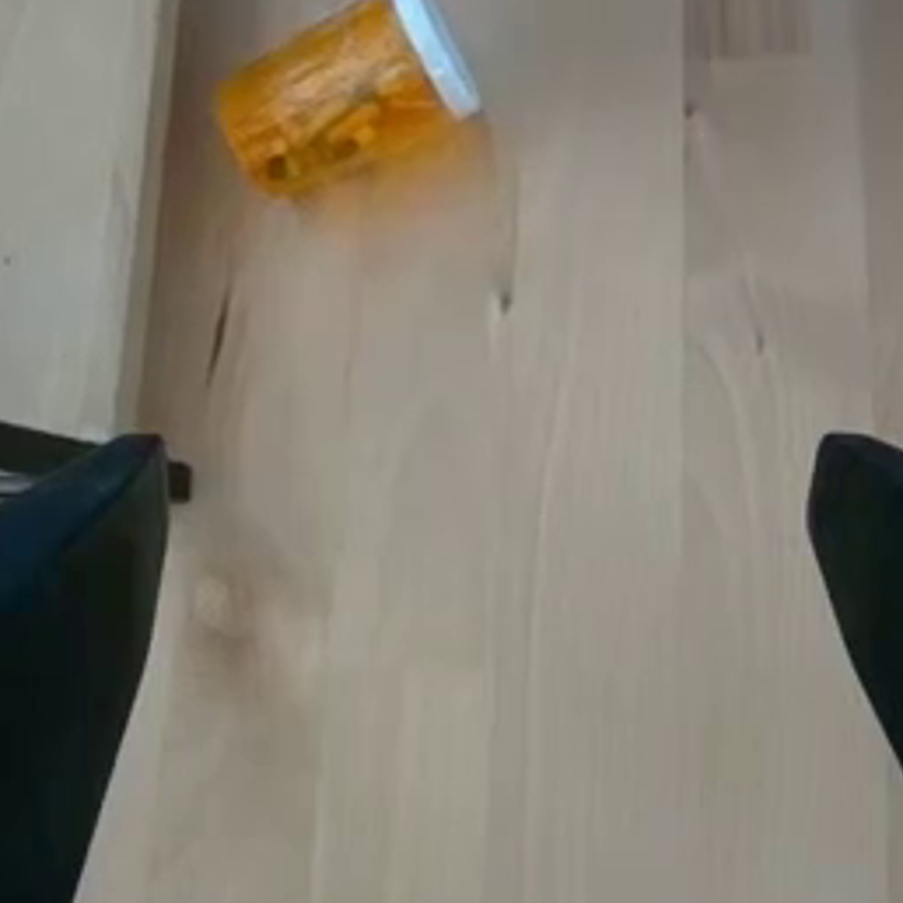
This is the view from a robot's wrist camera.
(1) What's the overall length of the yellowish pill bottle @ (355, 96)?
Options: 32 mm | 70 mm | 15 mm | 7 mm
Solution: 70 mm
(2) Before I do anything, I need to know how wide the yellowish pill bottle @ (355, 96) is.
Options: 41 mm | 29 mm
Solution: 41 mm
